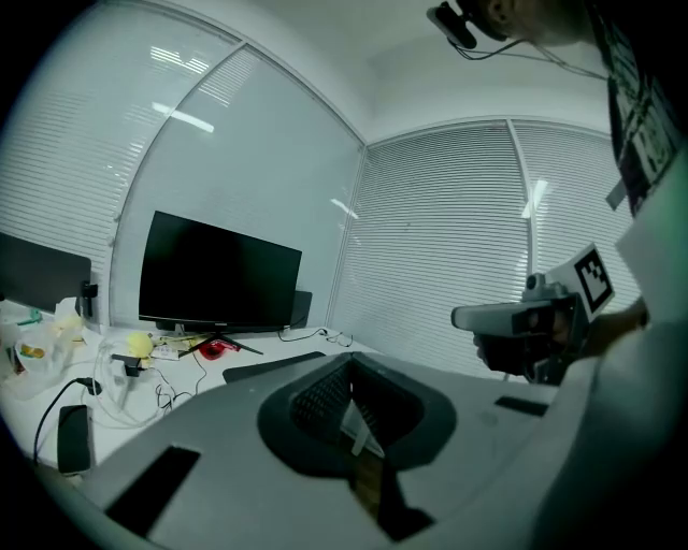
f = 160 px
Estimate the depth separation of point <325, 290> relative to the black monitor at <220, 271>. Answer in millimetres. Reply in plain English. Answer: Roughly 701 mm farther from the camera.
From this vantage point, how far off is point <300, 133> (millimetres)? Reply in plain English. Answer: Close to 838 mm.
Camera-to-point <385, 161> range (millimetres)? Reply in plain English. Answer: Approximately 1188 mm.
